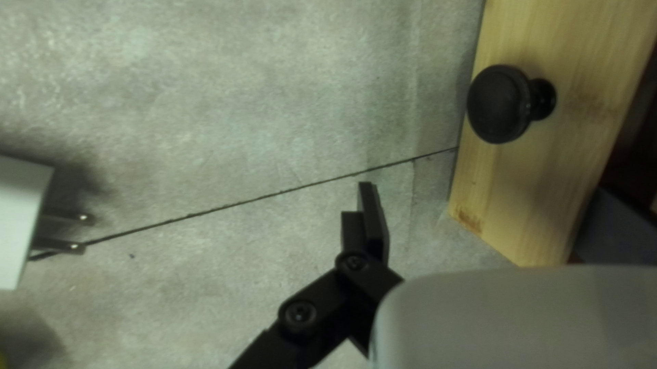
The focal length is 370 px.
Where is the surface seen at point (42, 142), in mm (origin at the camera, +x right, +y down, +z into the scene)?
(-98, -15, 125)

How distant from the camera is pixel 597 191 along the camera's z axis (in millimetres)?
141

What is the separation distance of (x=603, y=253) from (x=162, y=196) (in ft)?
0.57

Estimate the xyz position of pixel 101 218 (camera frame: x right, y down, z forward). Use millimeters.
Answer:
(-90, 13, 145)

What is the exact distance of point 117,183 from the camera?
14.1 cm

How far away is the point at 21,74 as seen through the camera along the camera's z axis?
0.377ft

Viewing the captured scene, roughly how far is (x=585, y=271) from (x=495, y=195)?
10.8 cm

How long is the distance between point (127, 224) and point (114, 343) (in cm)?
6.5

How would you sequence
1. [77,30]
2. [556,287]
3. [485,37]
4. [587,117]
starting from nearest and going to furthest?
[556,287], [77,30], [587,117], [485,37]

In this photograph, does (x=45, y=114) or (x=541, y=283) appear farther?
(x=45, y=114)

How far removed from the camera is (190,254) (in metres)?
0.17

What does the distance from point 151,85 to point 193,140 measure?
2.5 cm

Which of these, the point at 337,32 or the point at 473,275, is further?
the point at 337,32

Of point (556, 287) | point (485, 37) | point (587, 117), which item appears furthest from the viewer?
point (485, 37)

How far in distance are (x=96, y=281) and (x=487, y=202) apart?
187 mm

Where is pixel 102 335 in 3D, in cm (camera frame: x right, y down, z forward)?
(-10.3, 6.9, 16.7)

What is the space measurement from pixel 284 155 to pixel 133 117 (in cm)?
6.2

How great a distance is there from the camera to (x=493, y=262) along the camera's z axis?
0.923ft

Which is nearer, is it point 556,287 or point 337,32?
point 556,287

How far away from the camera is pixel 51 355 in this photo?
161mm

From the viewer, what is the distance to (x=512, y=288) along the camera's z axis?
0.252 ft

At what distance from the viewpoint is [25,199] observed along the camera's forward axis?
0.11 m

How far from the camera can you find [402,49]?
6.61 inches
